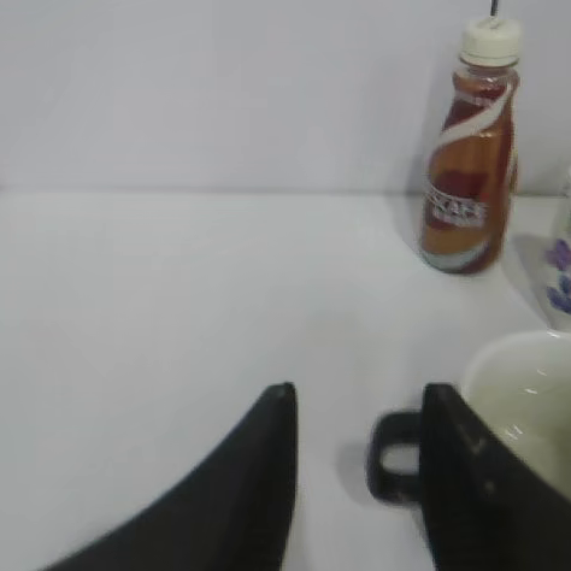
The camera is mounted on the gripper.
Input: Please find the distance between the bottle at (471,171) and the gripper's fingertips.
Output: 25.9 cm.
